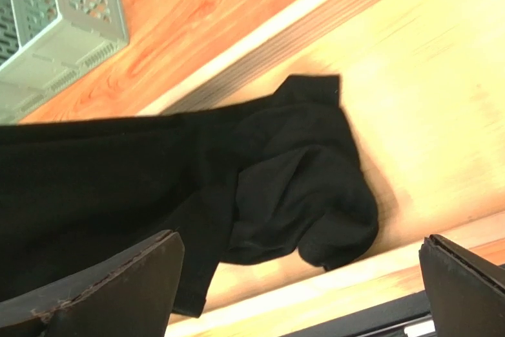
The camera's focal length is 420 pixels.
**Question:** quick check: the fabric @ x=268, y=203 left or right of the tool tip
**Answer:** left

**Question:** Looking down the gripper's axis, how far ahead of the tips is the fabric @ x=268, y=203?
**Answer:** 6 inches

